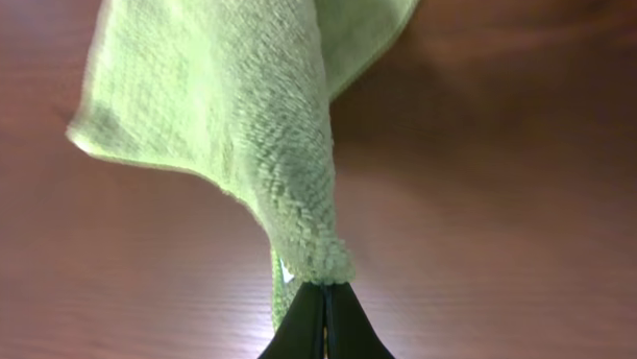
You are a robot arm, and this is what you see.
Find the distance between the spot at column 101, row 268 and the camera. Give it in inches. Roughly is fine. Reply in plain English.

The spot at column 101, row 268 lies at roughly 9 in from the camera.

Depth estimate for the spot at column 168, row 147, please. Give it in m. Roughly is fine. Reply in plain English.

The distance from the camera to the spot at column 168, row 147 is 0.22 m.

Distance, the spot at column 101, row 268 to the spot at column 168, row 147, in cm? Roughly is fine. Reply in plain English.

The spot at column 168, row 147 lies at a distance from the spot at column 101, row 268 of about 10 cm.

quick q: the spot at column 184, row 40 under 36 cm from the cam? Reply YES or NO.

YES

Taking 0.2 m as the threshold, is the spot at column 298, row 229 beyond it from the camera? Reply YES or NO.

NO

